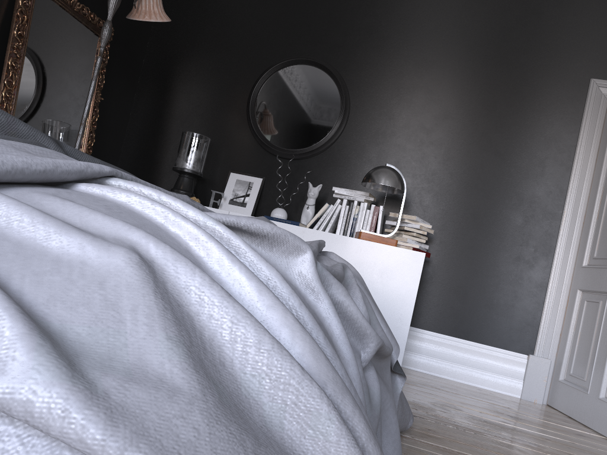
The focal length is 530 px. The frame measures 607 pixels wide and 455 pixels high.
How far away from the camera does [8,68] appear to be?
3.43m

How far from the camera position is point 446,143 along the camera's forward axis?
430 cm

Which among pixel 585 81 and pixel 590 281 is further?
pixel 585 81

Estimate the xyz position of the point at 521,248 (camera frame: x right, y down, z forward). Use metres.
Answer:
(1.70, 0.08, 4.10)

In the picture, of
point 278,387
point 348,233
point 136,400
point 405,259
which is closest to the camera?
point 136,400

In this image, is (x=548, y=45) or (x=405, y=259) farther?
(x=548, y=45)

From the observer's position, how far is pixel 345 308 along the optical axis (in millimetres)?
1457

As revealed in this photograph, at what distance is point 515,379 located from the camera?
13.1ft

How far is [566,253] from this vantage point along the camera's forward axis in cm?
402

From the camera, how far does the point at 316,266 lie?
56.0 inches

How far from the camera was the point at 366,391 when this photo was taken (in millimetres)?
1451

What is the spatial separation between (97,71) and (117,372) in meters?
3.34

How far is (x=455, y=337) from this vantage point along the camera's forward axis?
4.14 metres

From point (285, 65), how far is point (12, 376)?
451 cm

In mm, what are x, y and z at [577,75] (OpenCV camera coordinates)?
(2151, -1278, 4133)

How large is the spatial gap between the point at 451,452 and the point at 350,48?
3477 mm

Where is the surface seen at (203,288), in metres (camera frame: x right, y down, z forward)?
(-0.12, 0.06, 0.65)

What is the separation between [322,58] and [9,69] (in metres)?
2.44

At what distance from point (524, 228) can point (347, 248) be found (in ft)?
4.84

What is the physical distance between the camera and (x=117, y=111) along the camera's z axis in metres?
4.77

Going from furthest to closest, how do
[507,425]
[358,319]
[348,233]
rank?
[348,233] > [507,425] > [358,319]

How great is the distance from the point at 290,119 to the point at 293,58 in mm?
545

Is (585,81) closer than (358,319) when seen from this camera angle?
No
